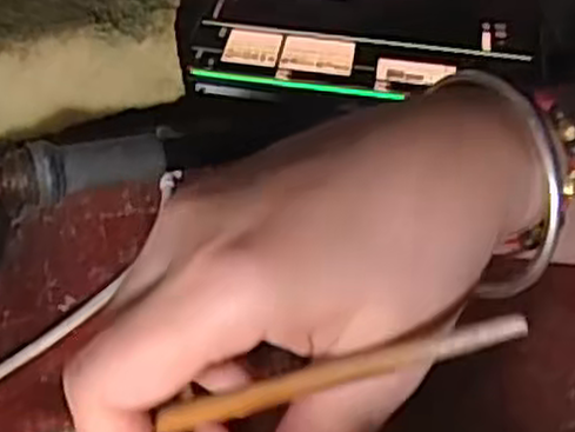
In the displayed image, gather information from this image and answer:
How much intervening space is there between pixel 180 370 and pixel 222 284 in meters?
0.02

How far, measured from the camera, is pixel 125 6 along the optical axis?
0.36 metres

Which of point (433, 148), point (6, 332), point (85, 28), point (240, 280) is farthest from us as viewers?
point (85, 28)

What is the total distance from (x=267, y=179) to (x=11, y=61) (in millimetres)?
160

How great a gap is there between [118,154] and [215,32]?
11.7 cm

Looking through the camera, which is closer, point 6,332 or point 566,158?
point 566,158

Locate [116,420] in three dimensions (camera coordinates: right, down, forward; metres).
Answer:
(-0.041, 0.049, 0.212)

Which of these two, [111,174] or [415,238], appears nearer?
[415,238]

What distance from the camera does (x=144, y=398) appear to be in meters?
0.21

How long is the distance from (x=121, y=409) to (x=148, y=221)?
5.60 inches

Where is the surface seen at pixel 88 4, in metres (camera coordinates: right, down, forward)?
(-0.082, -0.088, 0.358)

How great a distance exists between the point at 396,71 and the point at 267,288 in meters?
0.21

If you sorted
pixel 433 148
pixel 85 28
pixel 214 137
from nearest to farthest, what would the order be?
pixel 433 148 → pixel 85 28 → pixel 214 137

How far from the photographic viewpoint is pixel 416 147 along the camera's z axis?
0.740 ft

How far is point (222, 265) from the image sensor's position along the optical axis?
20.2 cm

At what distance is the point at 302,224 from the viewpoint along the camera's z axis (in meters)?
0.21

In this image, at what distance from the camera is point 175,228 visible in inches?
8.65

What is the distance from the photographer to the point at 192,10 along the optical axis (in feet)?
1.46

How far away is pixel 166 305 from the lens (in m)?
0.20

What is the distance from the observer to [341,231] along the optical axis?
0.21 metres

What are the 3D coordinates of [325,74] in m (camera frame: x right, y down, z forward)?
(0.017, -0.063, 0.391)

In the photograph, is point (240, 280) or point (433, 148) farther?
point (433, 148)

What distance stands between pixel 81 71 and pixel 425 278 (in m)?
0.19
